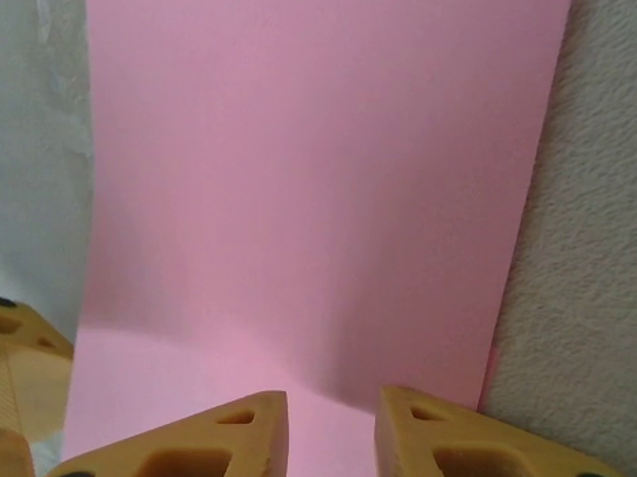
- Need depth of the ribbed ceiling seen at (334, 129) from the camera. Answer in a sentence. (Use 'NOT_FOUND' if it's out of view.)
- NOT_FOUND
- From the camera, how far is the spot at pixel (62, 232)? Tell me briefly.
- Depth: 15.7 cm.
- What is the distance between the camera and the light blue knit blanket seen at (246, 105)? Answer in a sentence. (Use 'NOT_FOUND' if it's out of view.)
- NOT_FOUND
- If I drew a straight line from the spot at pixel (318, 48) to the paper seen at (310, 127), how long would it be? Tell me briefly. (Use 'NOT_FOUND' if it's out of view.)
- Straight line: 1.2 cm.
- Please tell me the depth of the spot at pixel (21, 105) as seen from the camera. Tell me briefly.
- Approximately 14.9 cm.
